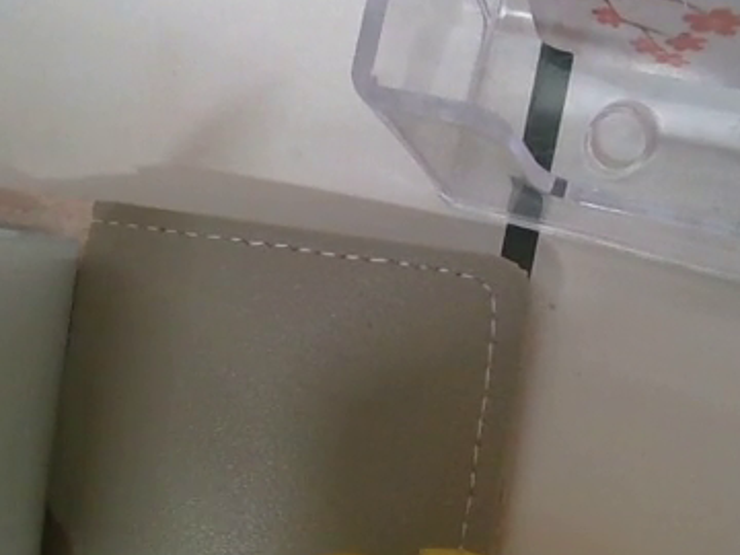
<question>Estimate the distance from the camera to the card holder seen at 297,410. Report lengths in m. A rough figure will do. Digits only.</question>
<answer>0.10</answer>
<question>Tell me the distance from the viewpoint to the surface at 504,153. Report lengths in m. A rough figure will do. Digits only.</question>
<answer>0.10</answer>
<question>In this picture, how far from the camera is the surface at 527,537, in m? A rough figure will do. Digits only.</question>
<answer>0.09</answer>
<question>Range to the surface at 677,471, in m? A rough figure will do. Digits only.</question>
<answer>0.09</answer>
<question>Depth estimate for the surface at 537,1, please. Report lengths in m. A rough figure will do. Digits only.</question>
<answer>0.08</answer>
